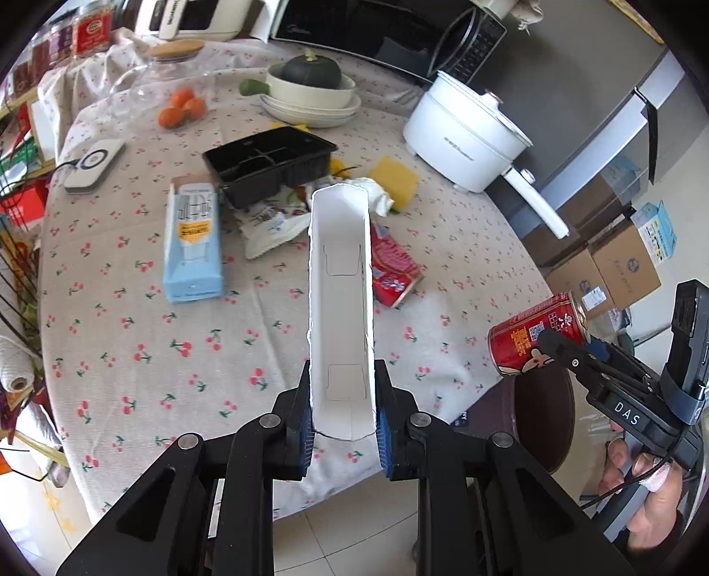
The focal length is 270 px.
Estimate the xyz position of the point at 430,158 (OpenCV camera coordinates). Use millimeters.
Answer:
(158, -264, 447)

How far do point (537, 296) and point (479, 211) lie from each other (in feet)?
0.655

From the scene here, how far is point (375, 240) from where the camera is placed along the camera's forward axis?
26.6 centimetres

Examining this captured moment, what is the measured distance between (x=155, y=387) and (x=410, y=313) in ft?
0.827

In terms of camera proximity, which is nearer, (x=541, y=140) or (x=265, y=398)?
(x=265, y=398)

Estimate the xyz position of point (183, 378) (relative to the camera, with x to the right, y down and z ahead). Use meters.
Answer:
(-0.123, 0.060, 0.173)

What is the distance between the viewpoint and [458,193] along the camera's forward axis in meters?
0.470

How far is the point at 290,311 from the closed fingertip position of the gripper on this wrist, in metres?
0.117

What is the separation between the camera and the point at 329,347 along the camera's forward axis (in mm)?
89

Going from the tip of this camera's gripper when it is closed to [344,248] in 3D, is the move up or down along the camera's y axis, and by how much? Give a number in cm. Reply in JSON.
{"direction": "up", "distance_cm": 5.2}

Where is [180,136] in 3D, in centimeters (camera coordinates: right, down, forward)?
(-23.1, -22.6, 27.5)

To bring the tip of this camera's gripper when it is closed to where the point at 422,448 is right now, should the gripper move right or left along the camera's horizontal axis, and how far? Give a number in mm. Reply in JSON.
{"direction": "right", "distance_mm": 22}

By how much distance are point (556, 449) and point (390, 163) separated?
1.951 feet

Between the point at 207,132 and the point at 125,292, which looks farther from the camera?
the point at 207,132

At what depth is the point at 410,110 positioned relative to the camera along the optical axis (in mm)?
548

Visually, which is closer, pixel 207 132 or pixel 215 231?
pixel 215 231

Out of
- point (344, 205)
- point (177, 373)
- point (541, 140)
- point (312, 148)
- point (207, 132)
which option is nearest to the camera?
point (344, 205)

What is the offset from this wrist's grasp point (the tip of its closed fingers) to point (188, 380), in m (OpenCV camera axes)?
(-0.119, 0.027, 0.044)

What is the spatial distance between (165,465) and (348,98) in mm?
484

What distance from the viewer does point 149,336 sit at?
17.4cm

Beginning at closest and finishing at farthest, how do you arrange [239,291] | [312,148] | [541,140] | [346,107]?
[239,291] → [312,148] → [346,107] → [541,140]

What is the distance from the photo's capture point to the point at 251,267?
0.782 ft

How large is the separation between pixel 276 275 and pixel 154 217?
0.145 metres

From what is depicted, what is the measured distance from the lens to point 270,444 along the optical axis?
2.71 inches

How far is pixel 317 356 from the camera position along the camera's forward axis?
8.9 cm

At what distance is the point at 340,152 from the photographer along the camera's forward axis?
0.371m

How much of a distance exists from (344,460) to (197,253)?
0.199 meters
